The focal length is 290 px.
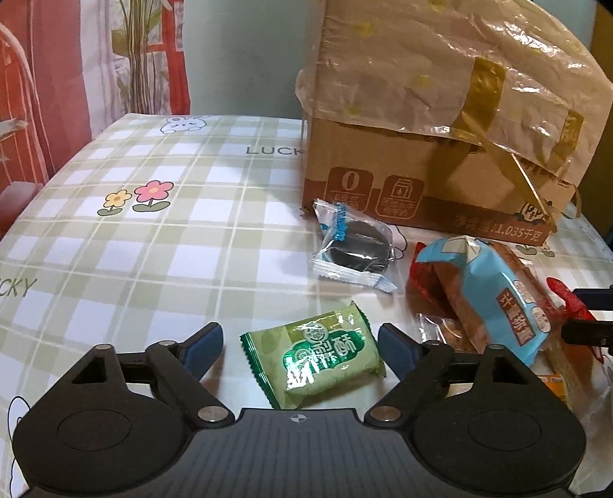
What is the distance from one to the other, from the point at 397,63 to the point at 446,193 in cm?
11.8

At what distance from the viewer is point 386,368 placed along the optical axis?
0.522ft

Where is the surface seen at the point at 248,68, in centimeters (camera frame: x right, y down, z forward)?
(-24.4, -78.0, 107.1)

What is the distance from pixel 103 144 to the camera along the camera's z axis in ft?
1.10

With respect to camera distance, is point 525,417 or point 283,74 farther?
point 283,74

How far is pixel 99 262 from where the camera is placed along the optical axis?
189 millimetres

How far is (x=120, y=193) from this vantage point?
0.831 feet

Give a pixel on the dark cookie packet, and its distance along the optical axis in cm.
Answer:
(356, 244), 19.9 cm

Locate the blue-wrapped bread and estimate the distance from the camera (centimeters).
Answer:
(496, 299), 14.1 centimeters

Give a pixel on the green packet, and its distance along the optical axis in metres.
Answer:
[318, 366], 0.142 metres

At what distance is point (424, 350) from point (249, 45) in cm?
130.1

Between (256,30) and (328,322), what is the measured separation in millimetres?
1277

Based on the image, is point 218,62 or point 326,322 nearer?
point 326,322

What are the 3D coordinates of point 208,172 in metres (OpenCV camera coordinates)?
(-0.103, -0.082, 0.291)

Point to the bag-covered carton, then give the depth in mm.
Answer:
(442, 123), 181 mm

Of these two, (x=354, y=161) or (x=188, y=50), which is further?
(x=188, y=50)

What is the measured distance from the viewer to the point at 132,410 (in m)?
0.05

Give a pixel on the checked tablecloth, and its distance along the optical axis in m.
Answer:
(148, 244), 0.209 m

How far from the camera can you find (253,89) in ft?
3.83

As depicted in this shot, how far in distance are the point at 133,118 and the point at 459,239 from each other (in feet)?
1.72

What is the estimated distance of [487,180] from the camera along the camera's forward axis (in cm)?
21.4

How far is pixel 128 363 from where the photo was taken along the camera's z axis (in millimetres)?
79
